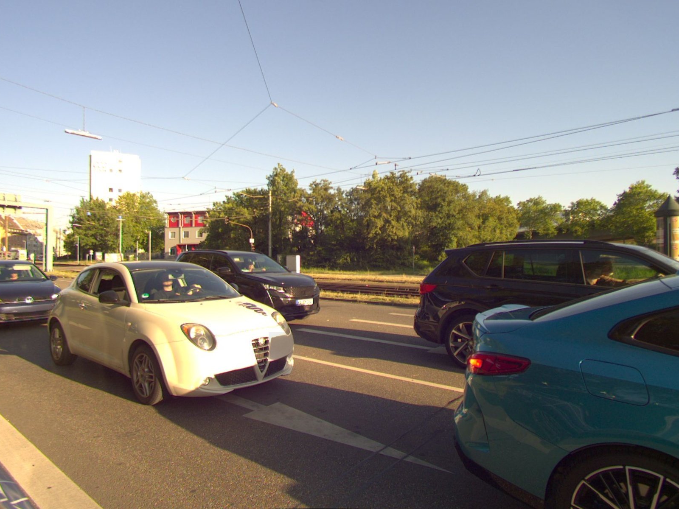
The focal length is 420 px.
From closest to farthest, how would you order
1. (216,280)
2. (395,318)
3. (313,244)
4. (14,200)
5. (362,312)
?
(216,280)
(395,318)
(362,312)
(14,200)
(313,244)

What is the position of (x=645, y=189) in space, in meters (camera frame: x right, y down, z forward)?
(52.25, -10.79, 74.68)

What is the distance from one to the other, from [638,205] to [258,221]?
63.8 meters

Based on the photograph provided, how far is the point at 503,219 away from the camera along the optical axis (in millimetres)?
65950

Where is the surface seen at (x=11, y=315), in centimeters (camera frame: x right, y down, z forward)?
(-666, 121, 833)

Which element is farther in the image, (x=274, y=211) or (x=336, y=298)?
(x=274, y=211)

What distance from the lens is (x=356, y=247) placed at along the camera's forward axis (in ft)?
172

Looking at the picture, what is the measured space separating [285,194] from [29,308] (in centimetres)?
5436

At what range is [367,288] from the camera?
902 inches

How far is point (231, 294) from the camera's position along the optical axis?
5475 millimetres

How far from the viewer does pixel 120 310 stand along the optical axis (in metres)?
4.54

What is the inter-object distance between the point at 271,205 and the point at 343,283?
129ft

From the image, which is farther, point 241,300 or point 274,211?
point 274,211

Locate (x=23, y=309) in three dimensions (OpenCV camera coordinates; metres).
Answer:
(-6.59, 1.10, 8.55)

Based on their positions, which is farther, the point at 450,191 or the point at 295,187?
the point at 295,187

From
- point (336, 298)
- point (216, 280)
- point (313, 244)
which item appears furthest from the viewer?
point (313, 244)

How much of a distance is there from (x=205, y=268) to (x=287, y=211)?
58135 millimetres

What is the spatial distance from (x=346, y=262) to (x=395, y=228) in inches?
298

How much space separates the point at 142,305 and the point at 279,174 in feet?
191

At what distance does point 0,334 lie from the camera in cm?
808

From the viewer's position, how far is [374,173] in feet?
170

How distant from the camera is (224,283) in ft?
18.9

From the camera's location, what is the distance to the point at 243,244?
210 ft
